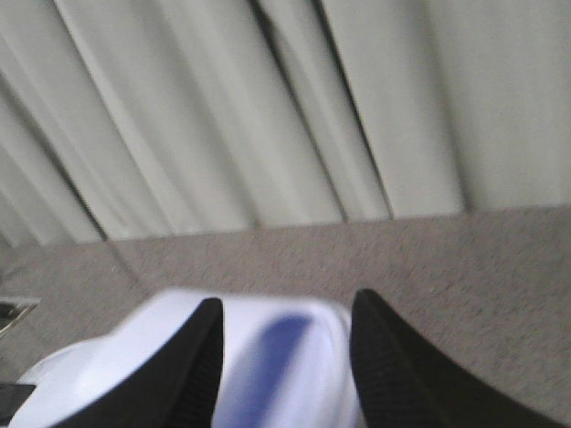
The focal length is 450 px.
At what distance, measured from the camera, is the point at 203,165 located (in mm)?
726

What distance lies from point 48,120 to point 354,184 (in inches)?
22.71

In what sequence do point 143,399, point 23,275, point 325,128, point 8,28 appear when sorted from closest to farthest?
point 143,399 → point 325,128 → point 8,28 → point 23,275

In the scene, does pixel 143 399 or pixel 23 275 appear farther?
pixel 23 275

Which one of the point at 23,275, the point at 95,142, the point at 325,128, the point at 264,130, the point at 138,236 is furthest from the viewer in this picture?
the point at 23,275

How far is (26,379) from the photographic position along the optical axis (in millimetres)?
325

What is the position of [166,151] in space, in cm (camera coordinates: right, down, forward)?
(-19.1, -10.2, 72.1)

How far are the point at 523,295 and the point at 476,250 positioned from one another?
0.274ft

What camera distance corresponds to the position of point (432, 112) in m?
0.522

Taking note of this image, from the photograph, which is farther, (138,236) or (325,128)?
(138,236)

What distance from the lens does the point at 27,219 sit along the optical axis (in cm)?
107.6

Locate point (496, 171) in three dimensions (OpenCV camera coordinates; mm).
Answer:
(258, -53, 547)

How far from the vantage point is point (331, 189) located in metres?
0.653

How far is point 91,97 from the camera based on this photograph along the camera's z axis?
751mm

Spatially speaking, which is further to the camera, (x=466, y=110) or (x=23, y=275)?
(x=23, y=275)

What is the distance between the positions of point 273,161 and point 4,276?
78.8 cm

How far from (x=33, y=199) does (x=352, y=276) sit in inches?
32.27

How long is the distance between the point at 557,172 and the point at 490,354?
23.0 centimetres

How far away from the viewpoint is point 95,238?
3.335ft

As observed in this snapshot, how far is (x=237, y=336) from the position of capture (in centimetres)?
20.3

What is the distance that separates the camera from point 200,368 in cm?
8.7

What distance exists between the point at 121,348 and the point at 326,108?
40.9 centimetres

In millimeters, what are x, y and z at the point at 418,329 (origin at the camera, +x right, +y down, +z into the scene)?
(131, 114, 443)
